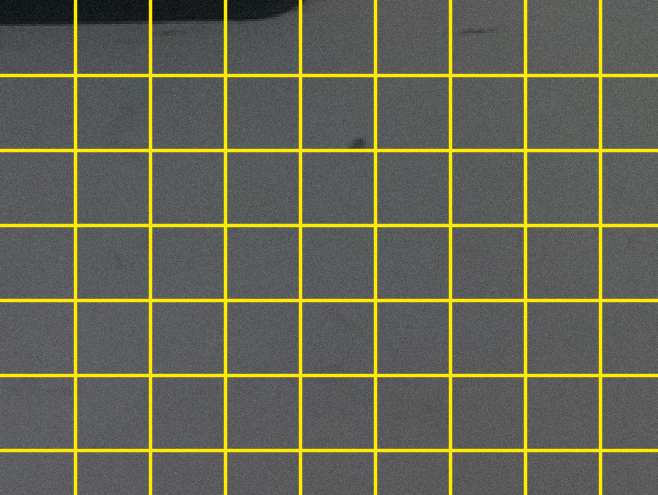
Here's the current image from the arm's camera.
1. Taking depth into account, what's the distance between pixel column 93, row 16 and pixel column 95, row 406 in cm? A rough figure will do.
13 centimeters.
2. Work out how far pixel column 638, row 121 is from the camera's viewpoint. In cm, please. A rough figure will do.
34 centimeters.
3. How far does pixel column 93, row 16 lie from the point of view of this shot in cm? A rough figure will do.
40 centimeters.
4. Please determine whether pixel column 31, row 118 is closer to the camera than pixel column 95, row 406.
No.
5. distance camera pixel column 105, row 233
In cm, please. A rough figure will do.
35 centimeters.
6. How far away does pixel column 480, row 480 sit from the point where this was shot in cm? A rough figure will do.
28 centimeters.
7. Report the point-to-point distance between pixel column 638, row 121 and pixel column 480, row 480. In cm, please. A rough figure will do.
10 centimeters.
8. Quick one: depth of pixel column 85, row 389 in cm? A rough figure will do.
31 centimeters.
